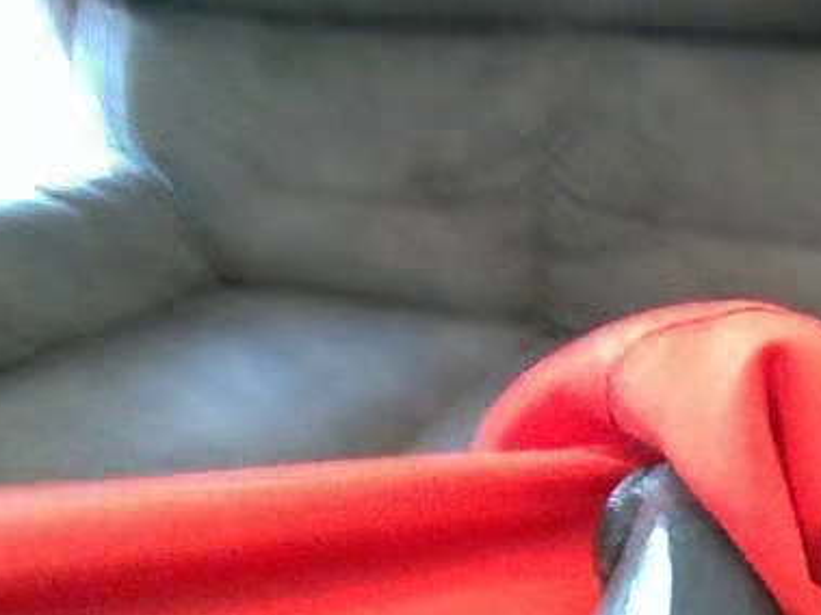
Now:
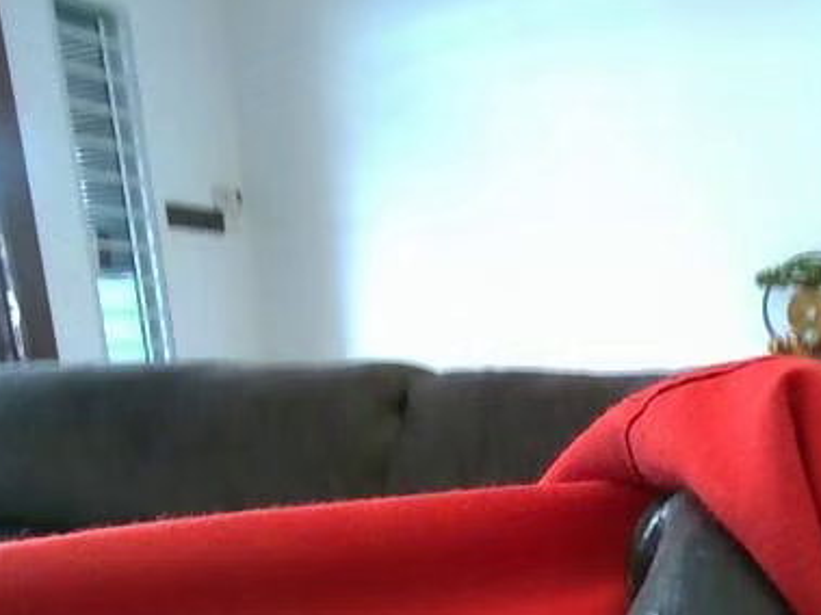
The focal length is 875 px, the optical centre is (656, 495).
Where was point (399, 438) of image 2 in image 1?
out of view
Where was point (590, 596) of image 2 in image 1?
moved
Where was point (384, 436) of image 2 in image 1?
out of view
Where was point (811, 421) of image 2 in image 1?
on the gripper
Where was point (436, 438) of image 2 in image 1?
out of view
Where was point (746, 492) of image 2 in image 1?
moved
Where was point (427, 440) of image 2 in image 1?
out of view
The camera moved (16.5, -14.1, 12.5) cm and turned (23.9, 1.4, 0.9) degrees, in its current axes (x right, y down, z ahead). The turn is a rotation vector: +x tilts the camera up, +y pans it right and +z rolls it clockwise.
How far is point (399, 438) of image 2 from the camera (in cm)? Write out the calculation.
Same point in image 1: out of view, so can't triangulate
Estimated depth ≈ 90.3 cm
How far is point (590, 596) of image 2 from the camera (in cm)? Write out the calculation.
Same point in image 1: it moved, so can't triangulate
Estimated depth ≈ 9.0 cm
